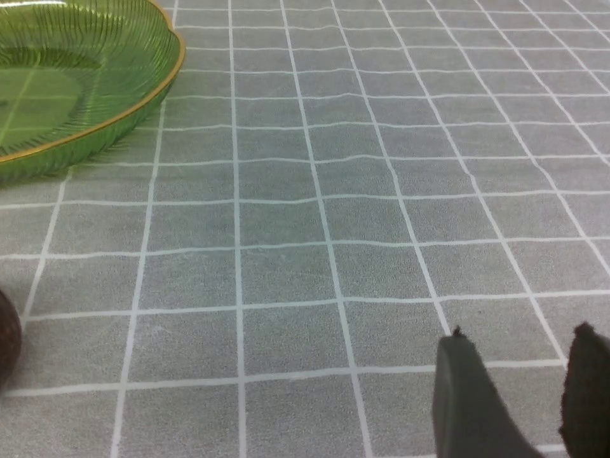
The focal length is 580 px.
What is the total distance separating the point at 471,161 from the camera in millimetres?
367

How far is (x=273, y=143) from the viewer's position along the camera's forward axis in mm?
371

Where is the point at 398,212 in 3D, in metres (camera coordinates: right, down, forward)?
(0.053, -0.009, 0.326)

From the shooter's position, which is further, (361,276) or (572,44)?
(572,44)

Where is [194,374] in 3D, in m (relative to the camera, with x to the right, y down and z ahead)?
(-0.047, 0.062, 0.242)

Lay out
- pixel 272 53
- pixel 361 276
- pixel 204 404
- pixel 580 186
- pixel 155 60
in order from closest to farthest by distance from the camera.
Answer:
pixel 204 404, pixel 361 276, pixel 580 186, pixel 155 60, pixel 272 53

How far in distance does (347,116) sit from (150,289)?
19.3 centimetres

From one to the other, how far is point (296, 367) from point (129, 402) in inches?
2.75

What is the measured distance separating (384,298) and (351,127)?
0.15 m

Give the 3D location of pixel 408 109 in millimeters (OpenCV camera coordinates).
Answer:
(73, -85, 410)

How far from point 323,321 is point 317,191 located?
0.10 meters

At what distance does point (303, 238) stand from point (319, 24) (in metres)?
0.27

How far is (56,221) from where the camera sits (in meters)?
0.31

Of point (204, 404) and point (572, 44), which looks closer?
point (204, 404)

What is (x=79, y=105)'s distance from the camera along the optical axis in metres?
0.39

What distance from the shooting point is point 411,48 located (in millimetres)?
479

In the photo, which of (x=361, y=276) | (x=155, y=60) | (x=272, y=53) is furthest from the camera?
(x=272, y=53)

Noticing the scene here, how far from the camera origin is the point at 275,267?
29.0cm

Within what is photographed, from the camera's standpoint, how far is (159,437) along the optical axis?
22.1 cm

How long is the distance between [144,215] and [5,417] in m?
0.12

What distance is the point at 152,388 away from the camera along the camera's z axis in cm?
23.6

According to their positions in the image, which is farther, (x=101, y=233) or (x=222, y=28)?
(x=222, y=28)

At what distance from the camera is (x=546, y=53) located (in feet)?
1.58
